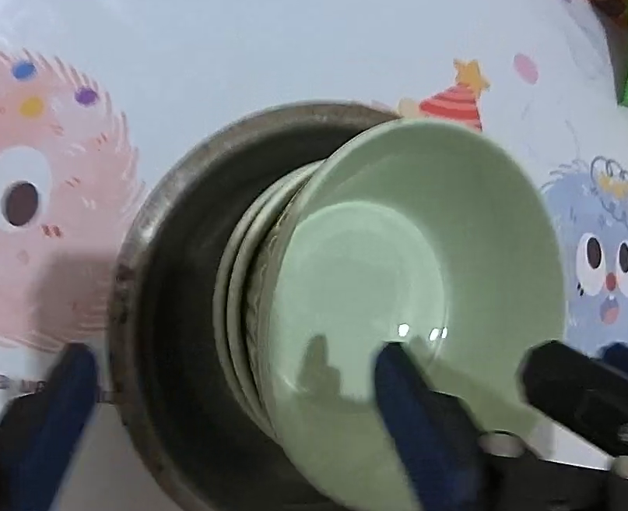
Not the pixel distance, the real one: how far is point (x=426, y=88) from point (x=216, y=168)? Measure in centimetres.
Just about 16.3 centimetres.

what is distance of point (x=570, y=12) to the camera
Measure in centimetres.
Point (x=570, y=12) sits about 35.1 centimetres away.

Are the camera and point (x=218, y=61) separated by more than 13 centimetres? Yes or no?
Yes

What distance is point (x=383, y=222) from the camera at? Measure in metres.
Approximately 0.181 metres.

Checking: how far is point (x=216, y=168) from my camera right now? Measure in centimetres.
Roughly 17.2 centimetres.

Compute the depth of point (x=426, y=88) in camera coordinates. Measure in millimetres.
Around 275 millimetres.

